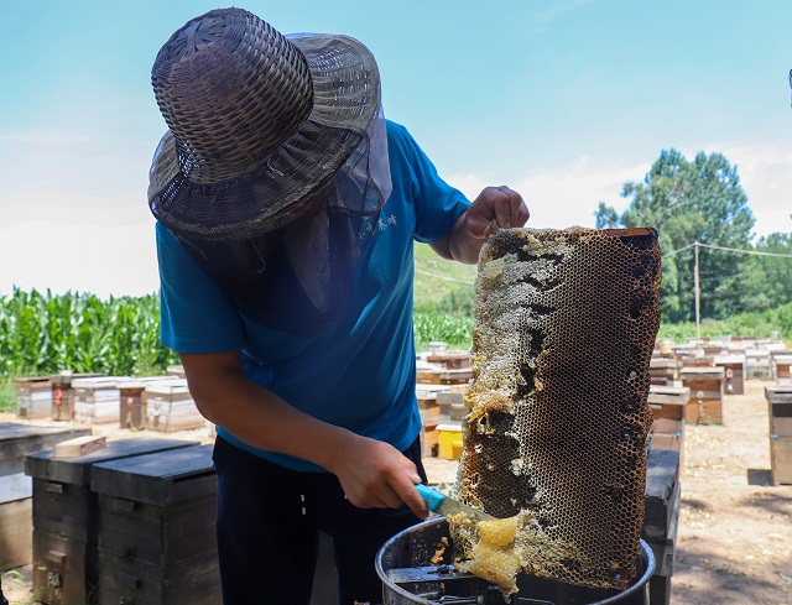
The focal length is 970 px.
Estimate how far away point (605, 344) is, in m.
1.585
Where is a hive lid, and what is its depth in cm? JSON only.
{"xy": [88, 460], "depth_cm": 291.0}
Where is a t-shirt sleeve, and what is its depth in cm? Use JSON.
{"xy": [193, 303], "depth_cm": 171.5}
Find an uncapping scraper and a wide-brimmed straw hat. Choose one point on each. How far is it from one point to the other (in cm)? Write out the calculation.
Uncapping scraper: at (448, 504), depth ≈ 158.4 cm
Wide-brimmed straw hat: at (253, 123), depth ≈ 144.7 cm
Gap in the image plane ≈ 66.6 cm
Depth gap = 158.4 − 144.7 = 13.7 cm
Total distance = √(gap in the image plane² + depth gap²) = √(66.6² + 13.7²) = 68.0 cm
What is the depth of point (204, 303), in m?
1.715
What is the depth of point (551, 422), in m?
1.602
